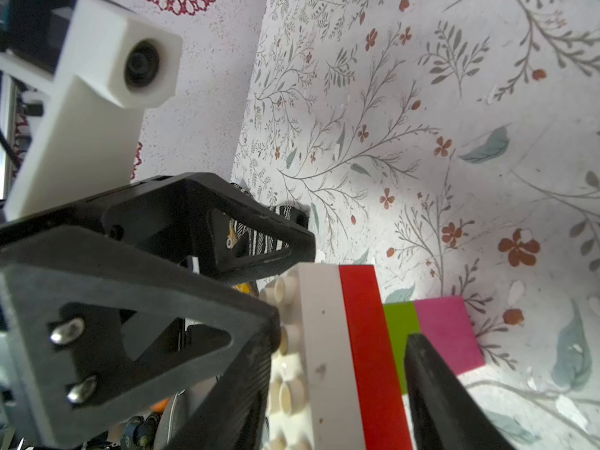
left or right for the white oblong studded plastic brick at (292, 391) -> Left
